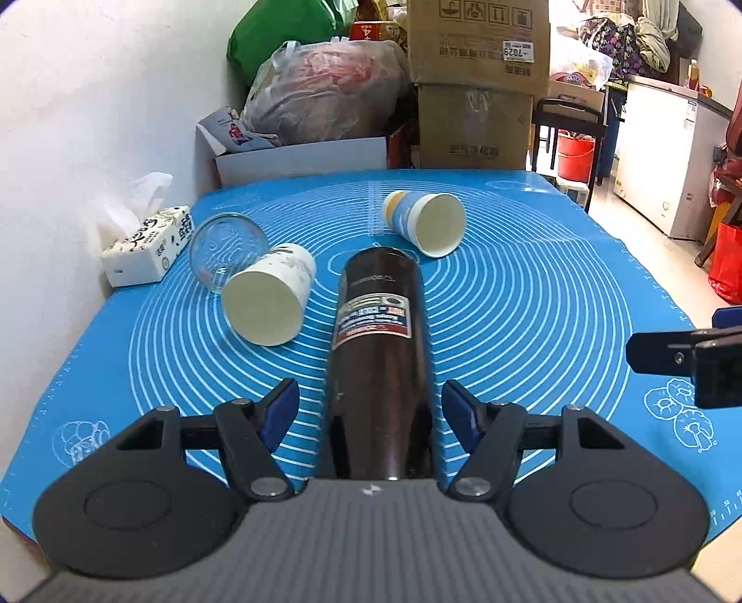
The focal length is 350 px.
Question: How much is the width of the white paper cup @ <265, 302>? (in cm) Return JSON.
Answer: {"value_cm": 8.5}

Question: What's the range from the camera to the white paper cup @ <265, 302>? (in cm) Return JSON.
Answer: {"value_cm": 25.3}

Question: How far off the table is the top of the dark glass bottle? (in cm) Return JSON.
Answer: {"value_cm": 7.0}

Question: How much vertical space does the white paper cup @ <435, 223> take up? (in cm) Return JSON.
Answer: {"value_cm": 6.4}

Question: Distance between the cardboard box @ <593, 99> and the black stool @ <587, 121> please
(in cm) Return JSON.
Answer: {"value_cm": 6.2}

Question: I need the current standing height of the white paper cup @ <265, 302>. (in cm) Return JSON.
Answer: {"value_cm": 6.6}

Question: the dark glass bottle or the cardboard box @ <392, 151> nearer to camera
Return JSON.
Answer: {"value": "dark glass bottle"}

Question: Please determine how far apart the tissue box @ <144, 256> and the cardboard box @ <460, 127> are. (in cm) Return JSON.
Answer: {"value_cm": 61.3}

